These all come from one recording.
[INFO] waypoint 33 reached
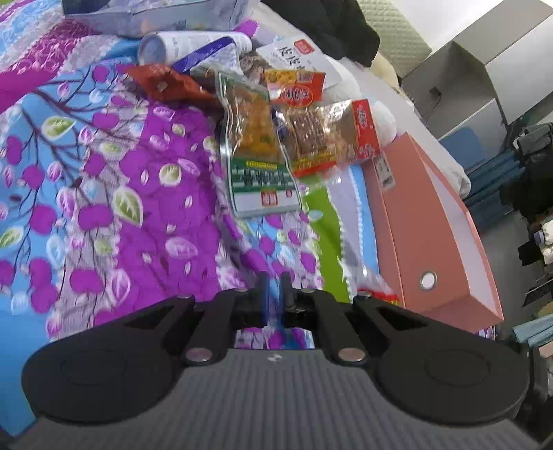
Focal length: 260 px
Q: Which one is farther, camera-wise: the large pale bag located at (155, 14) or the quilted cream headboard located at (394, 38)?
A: quilted cream headboard
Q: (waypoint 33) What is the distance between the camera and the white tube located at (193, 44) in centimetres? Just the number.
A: 25
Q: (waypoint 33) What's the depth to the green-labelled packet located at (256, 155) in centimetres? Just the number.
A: 25
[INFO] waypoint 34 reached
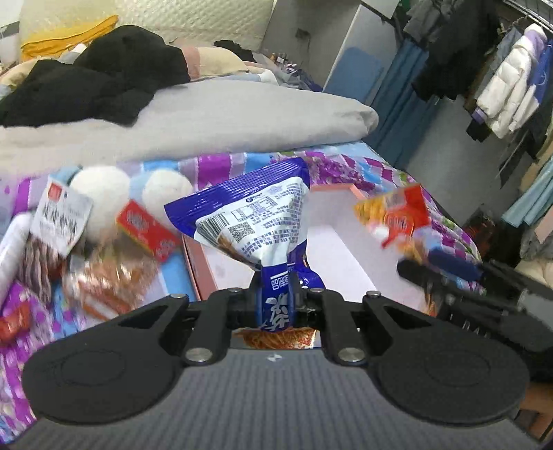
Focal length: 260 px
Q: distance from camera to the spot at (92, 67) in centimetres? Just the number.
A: 52
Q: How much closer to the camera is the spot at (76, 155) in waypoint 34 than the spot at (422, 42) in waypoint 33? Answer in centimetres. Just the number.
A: 103
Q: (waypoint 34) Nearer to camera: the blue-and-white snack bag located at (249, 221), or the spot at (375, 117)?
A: blue-and-white snack bag located at (249, 221)
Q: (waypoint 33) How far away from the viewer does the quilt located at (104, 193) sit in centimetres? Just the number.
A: 16
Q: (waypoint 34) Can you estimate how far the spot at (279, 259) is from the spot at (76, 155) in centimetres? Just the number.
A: 53
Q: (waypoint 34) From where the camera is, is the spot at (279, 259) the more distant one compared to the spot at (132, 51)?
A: No.
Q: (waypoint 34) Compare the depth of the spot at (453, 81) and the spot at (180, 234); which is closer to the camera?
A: spot at (180, 234)
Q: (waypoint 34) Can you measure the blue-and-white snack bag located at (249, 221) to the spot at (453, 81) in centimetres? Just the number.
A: 159
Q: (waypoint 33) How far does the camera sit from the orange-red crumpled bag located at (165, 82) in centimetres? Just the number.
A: 23
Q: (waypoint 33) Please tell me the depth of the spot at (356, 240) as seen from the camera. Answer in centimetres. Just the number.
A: 33
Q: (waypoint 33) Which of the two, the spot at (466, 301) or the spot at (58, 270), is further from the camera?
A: spot at (466, 301)
